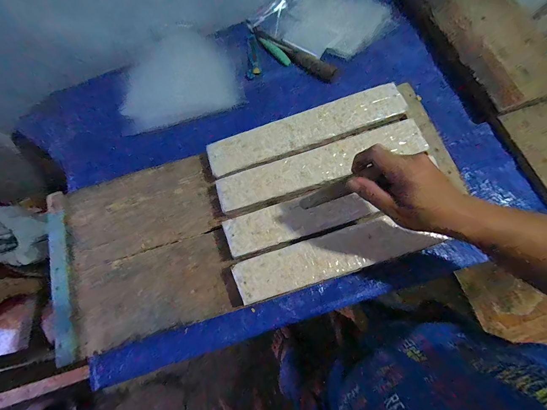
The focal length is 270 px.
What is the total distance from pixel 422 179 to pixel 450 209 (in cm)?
4.4

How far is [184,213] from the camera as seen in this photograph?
0.514 m

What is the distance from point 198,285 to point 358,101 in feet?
1.434

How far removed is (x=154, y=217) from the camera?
0.514 meters

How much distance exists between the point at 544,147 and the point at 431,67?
0.265m

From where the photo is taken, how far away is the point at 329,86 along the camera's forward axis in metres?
0.631

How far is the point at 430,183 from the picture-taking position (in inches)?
11.73

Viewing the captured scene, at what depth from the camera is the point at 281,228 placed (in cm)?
44.9

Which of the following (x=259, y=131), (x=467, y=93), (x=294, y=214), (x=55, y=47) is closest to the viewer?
(x=294, y=214)

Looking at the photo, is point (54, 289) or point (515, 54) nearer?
point (54, 289)

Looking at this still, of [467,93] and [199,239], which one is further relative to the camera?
[467,93]

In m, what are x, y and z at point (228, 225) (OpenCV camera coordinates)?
(-0.074, 0.034, 0.455)

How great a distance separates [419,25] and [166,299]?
0.801 meters

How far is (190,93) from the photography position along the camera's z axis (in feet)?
2.348

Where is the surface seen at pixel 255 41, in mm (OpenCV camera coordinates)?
(-45, -398, 664)

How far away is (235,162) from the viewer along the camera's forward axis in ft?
1.606

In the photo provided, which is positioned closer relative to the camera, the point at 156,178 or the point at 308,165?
the point at 308,165

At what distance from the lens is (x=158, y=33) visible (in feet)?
2.164

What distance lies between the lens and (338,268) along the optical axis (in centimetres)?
42.1

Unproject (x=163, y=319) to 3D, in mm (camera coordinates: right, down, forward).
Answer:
(-189, 196, 467)

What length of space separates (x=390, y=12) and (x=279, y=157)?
1.662 feet

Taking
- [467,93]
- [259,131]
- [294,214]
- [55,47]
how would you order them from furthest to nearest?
[55,47], [467,93], [259,131], [294,214]

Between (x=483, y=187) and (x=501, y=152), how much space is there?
0.084 meters
